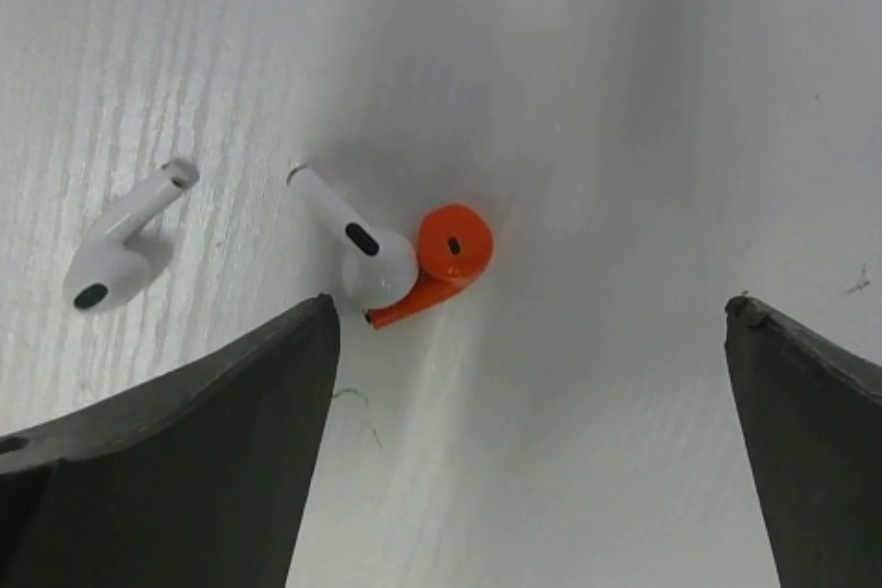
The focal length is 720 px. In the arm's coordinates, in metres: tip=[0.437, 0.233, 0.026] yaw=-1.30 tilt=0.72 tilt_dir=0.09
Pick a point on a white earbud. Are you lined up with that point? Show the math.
White earbud: at (106, 274)
Going straight down, the gripper lands at: (522, 295)
Gap right in the picture ≈ -0.080 m
Gap up in the picture ≈ 0.011 m
Picture right, in the arm's axes = (cos(yaw), sin(yaw)) = (cos(-1.30), sin(-1.30)) = (0.267, -0.964)
Picture up, in the arm's axes = (-sin(yaw), cos(yaw)) = (0.964, 0.267)
Move = gap right × picture right + gap up × picture up = -0.080 × (0.267, -0.964) + 0.011 × (0.964, 0.267) = (-0.011, 0.080) m
New position = tip + move = (0.437, 0.233) + (-0.011, 0.080) = (0.426, 0.313) m
Length of the move = √((-0.011)² + 0.080²) = 0.081 m
Lined up (within 0.02 m)? 0.081 ≥ 0.02, so no
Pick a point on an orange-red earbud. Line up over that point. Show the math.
Orange-red earbud: at (455, 241)
Going straight down, the gripper lands at: (522, 295)
Gap right in the picture ≈ -0.015 m
Gap up in the picture ≈ 0.014 m
Picture right, in the arm's axes = (cos(yaw), sin(yaw)) = (cos(-1.30), sin(-1.30)) = (0.267, -0.964)
Picture up, in the arm's axes = (-sin(yaw), cos(yaw)) = (0.964, 0.267)
Move = gap right × picture right + gap up × picture up = -0.015 × (0.267, -0.964) + 0.014 × (0.964, 0.267) = (0.009, 0.018) m
New position = tip + move = (0.437, 0.233) + (0.009, 0.018) = (0.446, 0.251) m
Length of the move = √(0.009² + 0.018²) = 0.02012 m
Lined up before the move (within 0.02 m)? 0.02012 ≥ 0.02, so no
